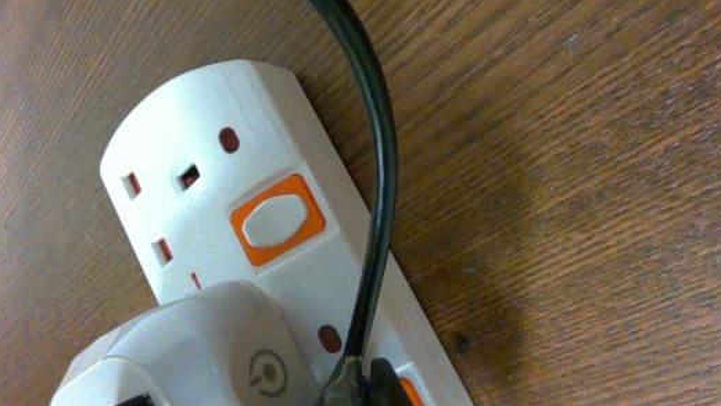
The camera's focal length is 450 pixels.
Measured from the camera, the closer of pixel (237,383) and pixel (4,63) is pixel (237,383).
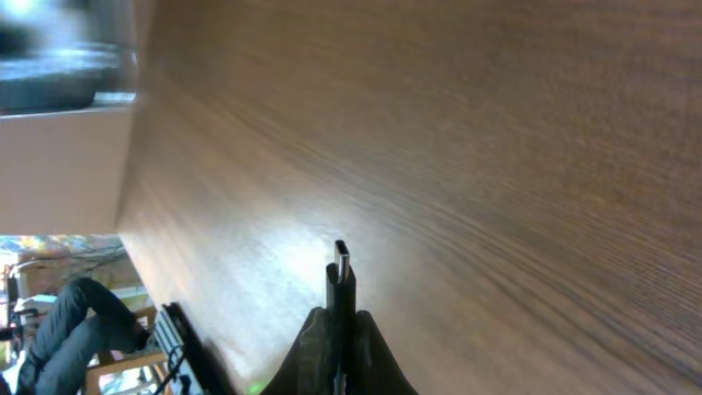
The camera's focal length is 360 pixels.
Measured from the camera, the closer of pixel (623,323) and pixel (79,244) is pixel (623,323).
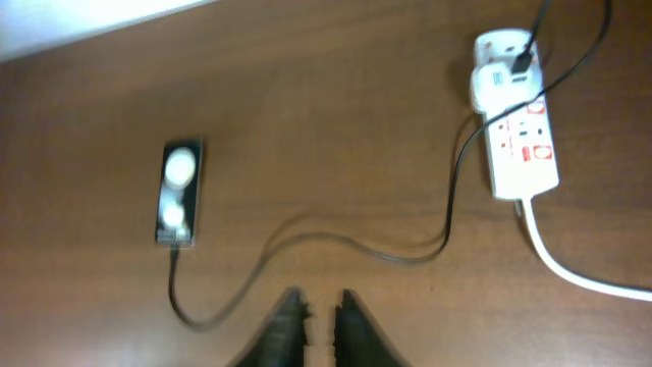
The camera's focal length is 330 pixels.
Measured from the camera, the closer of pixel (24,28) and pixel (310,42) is pixel (310,42).
